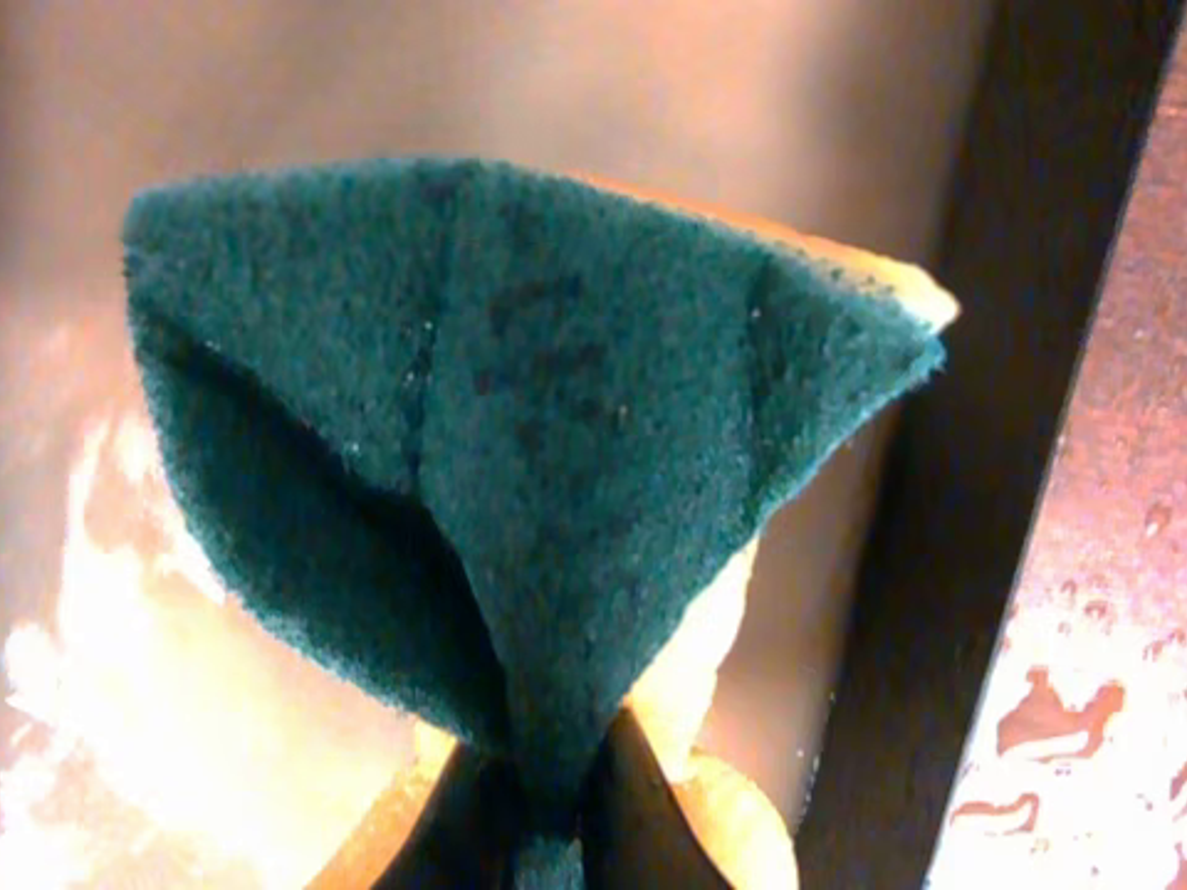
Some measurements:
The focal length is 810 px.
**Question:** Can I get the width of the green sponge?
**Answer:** 6.1 centimetres

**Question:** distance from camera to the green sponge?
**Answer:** 7.6 centimetres

